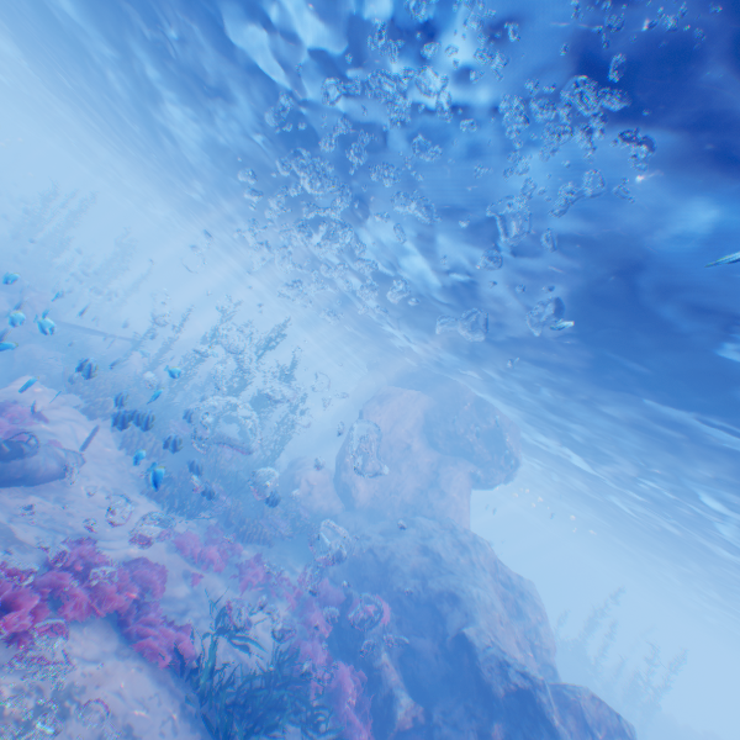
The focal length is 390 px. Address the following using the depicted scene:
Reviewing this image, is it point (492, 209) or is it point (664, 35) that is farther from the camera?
point (492, 209)

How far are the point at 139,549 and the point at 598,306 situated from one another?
1434 cm

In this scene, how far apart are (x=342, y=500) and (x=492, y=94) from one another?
19670 millimetres

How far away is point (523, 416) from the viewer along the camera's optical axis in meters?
23.7

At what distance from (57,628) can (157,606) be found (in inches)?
84.6

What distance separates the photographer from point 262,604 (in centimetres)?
1196

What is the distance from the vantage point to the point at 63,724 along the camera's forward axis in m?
5.44

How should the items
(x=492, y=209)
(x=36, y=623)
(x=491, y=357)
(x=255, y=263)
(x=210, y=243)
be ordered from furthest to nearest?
(x=210, y=243), (x=255, y=263), (x=491, y=357), (x=492, y=209), (x=36, y=623)

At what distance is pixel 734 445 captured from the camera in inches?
494

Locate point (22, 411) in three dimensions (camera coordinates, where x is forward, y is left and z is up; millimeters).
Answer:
(12517, 11205, -1332)

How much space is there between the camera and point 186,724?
718 centimetres

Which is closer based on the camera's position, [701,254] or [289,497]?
[701,254]

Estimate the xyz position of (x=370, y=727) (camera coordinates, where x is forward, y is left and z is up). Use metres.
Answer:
(10.27, -0.01, -9.24)

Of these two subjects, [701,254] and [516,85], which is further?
[701,254]

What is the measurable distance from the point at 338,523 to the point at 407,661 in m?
8.57

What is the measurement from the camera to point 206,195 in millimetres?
26200

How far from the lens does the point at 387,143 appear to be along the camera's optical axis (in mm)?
10544

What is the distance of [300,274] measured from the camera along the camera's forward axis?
28.4 m

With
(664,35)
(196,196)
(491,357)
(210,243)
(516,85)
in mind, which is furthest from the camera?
(210,243)

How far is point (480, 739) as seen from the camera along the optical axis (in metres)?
9.61

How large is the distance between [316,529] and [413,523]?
4.80 m

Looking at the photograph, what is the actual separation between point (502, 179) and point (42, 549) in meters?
12.8

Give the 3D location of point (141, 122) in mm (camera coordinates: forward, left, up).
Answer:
(21867, 12888, 13912)
